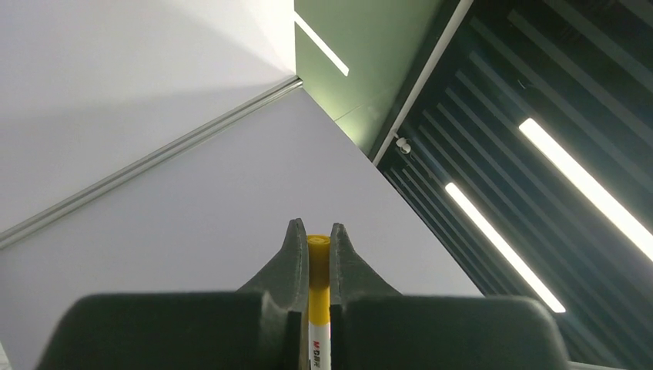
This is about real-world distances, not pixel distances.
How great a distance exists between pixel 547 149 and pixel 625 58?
56.4cm

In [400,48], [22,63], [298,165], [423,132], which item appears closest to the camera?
[22,63]

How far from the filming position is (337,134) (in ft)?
3.356

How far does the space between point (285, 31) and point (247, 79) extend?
165 mm

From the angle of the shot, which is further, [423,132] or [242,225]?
[423,132]

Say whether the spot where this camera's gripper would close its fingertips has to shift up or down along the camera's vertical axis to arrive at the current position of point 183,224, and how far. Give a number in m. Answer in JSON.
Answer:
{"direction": "down", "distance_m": 0.077}

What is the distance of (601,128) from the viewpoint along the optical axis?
163.0cm

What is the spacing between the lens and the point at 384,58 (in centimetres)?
190.6

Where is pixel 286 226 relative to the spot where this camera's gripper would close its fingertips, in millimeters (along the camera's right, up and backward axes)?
(-112, -84, -752)

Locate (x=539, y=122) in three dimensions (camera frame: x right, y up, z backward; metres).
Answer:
(1.193, 0.374, -1.852)

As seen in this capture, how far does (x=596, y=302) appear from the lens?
220.2cm

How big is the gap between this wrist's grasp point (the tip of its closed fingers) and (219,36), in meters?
0.735

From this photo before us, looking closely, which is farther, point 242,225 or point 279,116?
point 279,116

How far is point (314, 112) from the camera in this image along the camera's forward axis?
41.15 inches

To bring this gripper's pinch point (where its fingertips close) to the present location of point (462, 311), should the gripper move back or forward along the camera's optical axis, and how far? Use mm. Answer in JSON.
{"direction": "back", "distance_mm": 116}

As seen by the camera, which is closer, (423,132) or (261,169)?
(261,169)

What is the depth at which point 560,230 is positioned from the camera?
212.0cm

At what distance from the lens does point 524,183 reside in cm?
214.5

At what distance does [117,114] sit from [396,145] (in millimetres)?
2421

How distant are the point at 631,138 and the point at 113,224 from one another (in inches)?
84.45

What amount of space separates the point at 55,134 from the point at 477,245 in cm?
294.0

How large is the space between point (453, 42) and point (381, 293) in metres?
2.244

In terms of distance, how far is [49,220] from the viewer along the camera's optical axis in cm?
82.3

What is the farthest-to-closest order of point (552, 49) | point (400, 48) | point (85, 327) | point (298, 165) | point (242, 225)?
point (400, 48)
point (552, 49)
point (298, 165)
point (242, 225)
point (85, 327)

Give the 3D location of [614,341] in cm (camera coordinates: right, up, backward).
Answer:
(196.8, -105.2, -225.1)

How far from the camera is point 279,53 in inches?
36.13

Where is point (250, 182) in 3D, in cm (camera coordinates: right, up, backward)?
(-21.9, 1.8, -93.7)
